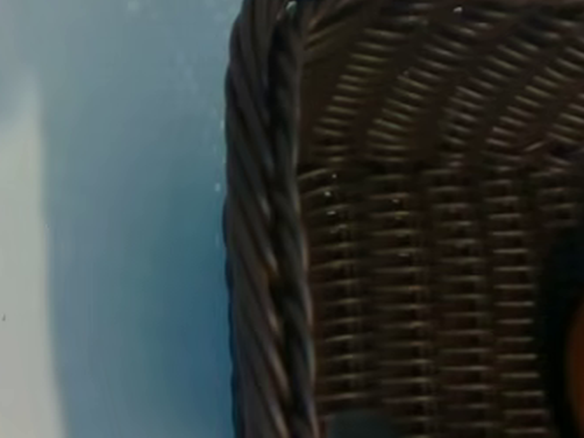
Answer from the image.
Estimate the distance from the camera to the surface at (x=234, y=389).

28.6 centimetres.

Determine whether the surface at (x=381, y=18) is positioned farther from the camera than the surface at (x=62, y=431).

No.

The surface at (x=95, y=310) to the surface at (x=234, y=389), how far?

5.2 centimetres.

Depth reading at the surface at (x=88, y=226)?

29.5 centimetres.

